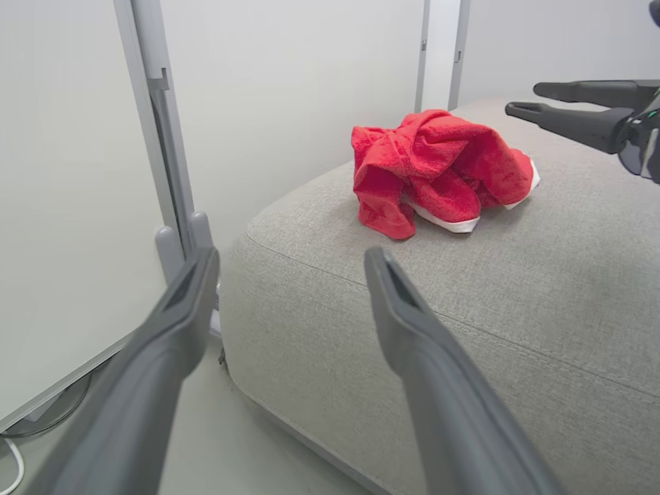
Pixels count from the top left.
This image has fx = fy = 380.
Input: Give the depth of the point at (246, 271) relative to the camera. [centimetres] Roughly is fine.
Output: Around 43 cm.
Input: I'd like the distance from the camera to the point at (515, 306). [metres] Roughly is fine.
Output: Around 0.31 m.
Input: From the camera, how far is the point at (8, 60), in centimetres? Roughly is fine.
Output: Around 41 cm.
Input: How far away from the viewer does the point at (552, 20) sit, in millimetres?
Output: Around 1053 mm.
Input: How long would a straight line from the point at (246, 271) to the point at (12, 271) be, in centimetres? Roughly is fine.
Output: Around 33 cm.
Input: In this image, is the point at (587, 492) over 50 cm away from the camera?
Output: No.
